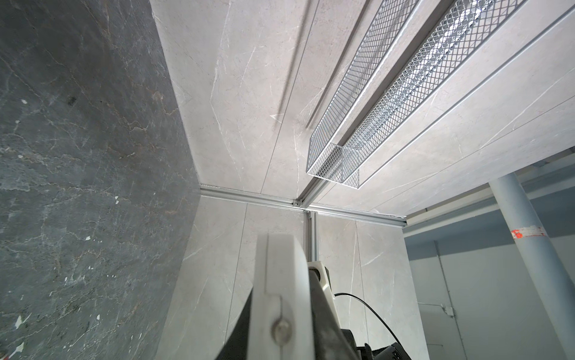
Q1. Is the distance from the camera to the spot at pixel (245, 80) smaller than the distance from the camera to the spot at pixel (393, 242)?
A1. Yes.

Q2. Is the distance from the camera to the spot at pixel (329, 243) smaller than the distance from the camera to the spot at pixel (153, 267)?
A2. No.

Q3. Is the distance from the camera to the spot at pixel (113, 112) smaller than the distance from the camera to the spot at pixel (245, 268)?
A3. Yes.

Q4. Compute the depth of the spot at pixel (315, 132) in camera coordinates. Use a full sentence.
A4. The range from the camera to the spot at pixel (315, 132) is 470 millimeters.

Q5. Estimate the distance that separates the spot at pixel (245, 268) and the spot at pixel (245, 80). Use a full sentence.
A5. The distance from the spot at pixel (245, 268) to the spot at pixel (245, 80) is 623 millimeters.

